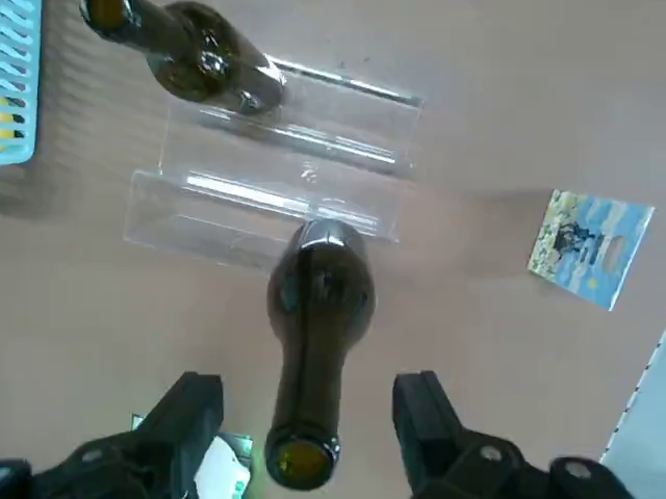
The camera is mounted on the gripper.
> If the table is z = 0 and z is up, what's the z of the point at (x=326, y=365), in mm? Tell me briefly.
Relative to the table, the height of the point at (x=326, y=365) is 387 mm.
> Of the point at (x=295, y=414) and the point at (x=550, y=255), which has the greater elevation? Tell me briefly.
The one that's higher is the point at (x=295, y=414).
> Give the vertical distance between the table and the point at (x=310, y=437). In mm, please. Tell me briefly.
Measured up from the table, the point at (x=310, y=437) is at 439 mm.
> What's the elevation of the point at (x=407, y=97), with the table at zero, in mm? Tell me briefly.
The point at (x=407, y=97) is 0 mm above the table.
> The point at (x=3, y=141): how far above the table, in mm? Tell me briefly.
The point at (x=3, y=141) is 54 mm above the table.
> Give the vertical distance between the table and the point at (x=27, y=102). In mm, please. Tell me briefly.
Relative to the table, the height of the point at (x=27, y=102) is 20 mm.
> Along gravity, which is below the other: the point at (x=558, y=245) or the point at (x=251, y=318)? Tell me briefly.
The one that's lower is the point at (x=251, y=318).
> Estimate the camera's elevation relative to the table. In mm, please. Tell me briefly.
The lens's height over the table is 568 mm.
